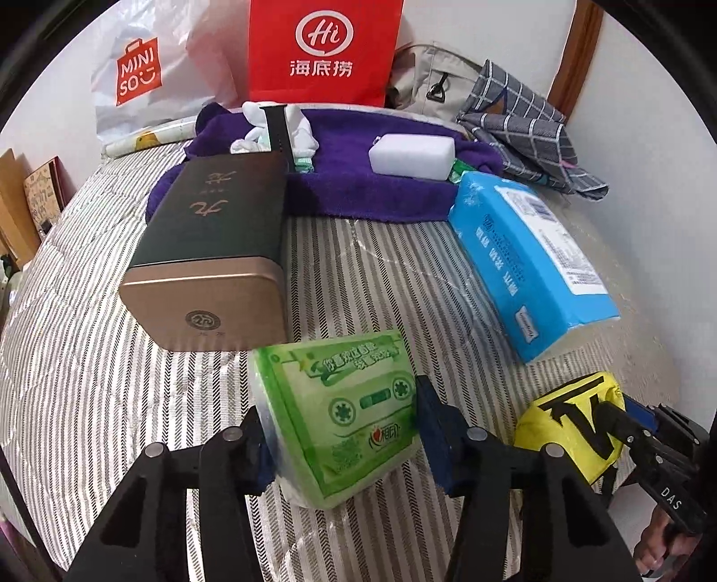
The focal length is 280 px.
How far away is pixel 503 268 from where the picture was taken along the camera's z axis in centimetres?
17.7

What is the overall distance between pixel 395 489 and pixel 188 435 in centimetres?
11.2

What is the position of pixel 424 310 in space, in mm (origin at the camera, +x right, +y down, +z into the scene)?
(47, 0, 183)

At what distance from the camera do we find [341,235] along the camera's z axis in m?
0.212

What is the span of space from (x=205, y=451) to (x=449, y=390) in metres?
0.134

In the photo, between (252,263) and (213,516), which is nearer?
(213,516)

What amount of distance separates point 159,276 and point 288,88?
0.407m

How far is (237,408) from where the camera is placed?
13.0cm

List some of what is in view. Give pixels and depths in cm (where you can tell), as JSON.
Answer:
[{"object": "blue tissue pack", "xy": [533, 264], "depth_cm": 14.6}, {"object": "red paper bag", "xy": [323, 49]}, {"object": "purple towel", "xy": [354, 179], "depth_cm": 19.7}, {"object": "green tissue pack", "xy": [341, 412], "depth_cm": 8.6}, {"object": "white Miniso bag", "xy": [139, 72]}, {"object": "white sponge", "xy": [412, 155], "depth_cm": 23.4}]

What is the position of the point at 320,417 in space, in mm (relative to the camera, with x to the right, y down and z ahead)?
(-11, 33, 81)

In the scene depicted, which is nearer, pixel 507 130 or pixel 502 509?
pixel 502 509

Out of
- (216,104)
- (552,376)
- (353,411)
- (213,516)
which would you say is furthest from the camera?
(216,104)

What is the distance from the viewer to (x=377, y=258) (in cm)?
20.4

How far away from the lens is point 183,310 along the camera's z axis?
0.109 m

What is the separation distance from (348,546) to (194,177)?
0.732 ft

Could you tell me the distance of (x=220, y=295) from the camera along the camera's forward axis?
0.106 m

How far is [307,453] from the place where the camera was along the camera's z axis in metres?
0.075

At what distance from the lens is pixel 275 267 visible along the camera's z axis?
0.355ft
